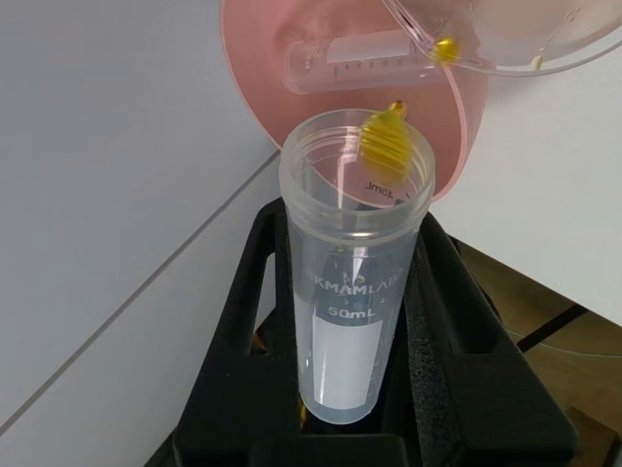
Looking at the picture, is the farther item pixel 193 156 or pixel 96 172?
pixel 193 156

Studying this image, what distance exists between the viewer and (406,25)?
0.460 ft

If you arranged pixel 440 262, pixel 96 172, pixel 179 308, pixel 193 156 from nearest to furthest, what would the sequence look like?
pixel 440 262
pixel 96 172
pixel 193 156
pixel 179 308

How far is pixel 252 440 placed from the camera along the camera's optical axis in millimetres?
65

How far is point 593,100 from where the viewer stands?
0.755ft

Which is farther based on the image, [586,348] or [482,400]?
[586,348]

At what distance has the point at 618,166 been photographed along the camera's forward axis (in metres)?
0.247

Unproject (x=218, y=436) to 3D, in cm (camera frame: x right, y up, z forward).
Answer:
(-1.3, -2.9, 6.6)

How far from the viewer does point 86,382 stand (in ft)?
1.310

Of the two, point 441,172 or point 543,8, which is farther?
point 441,172

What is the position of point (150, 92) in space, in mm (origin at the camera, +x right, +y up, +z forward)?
(-109, 96, 308)

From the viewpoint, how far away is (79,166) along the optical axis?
0.291 m

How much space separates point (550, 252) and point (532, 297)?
56.71 inches

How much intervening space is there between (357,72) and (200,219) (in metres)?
0.214

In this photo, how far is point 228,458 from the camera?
0.065m

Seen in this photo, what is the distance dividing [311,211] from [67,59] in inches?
8.88

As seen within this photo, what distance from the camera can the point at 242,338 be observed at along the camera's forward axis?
8.6 cm

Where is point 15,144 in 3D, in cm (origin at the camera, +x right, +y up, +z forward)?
(-16.5, 5.0, 25.2)

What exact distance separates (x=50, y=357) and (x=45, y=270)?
84mm

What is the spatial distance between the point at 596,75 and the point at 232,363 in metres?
0.230

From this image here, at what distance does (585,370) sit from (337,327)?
80.40 inches

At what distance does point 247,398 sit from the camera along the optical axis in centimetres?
7.2

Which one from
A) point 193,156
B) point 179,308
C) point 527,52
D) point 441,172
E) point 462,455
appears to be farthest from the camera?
point 179,308
